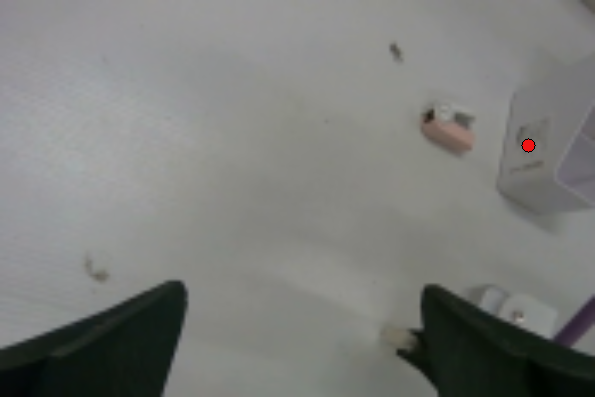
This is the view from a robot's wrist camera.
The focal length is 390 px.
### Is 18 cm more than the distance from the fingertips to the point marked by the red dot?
no

